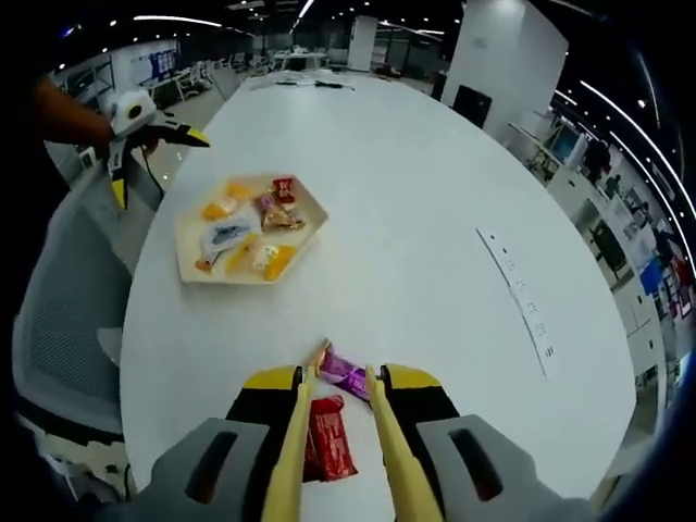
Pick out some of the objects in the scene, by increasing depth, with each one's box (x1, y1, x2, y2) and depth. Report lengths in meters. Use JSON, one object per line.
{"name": "red snack packet", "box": [309, 396, 358, 481], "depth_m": 0.164}
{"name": "purple candy bar", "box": [319, 344, 369, 402], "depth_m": 0.200}
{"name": "yellow snack packet", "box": [247, 244, 297, 282], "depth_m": 0.249}
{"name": "hexagonal beige tray", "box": [175, 173, 328, 285], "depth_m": 0.279}
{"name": "yellow snack packet", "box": [201, 182, 251, 222], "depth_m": 0.314}
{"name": "red snack packet", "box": [273, 177, 296, 204], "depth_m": 0.327}
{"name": "black office chair", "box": [452, 85, 492, 128], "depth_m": 1.786}
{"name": "black office chair", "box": [431, 73, 447, 101], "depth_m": 2.499}

